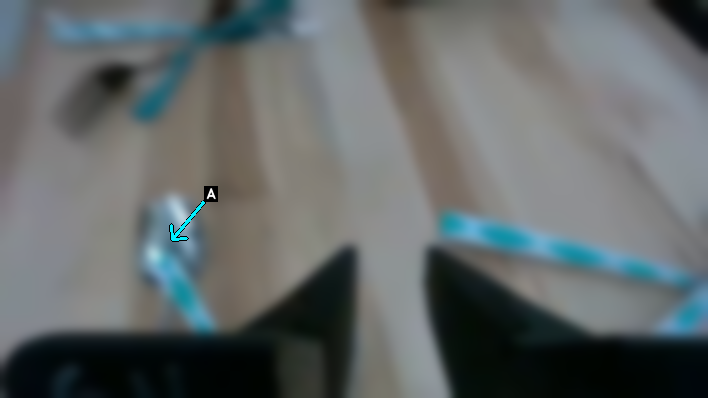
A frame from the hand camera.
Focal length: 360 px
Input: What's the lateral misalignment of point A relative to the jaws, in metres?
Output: left by 0.111 m
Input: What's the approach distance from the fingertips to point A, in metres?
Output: 0.075 m
